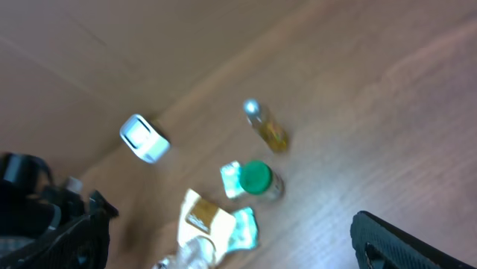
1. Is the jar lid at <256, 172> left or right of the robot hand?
right
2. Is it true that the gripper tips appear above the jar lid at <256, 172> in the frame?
no
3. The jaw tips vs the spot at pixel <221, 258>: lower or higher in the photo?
higher
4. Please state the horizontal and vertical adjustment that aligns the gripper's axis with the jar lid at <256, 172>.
1.4 inches to the right, 7.8 inches down
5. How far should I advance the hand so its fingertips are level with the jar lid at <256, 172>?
13.0 inches
